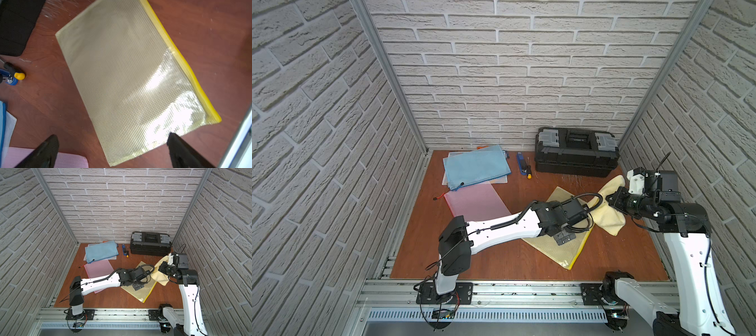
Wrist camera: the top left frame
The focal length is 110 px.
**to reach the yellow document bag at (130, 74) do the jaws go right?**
yep

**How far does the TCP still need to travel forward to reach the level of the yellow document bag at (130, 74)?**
0.165 m

